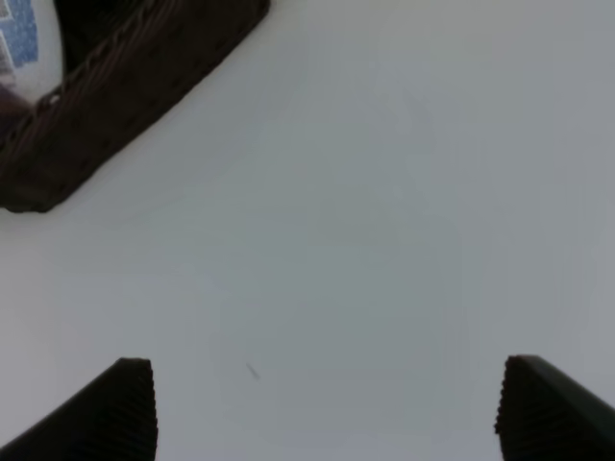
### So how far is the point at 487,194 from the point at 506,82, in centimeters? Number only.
7.6

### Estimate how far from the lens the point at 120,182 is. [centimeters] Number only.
42.1

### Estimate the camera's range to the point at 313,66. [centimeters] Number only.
41.1

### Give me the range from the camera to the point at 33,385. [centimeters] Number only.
39.8

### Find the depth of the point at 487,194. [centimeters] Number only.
36.9

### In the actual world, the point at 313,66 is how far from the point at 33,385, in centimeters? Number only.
29.0

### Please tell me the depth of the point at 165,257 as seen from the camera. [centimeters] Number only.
40.1

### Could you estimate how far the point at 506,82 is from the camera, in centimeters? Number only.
38.1

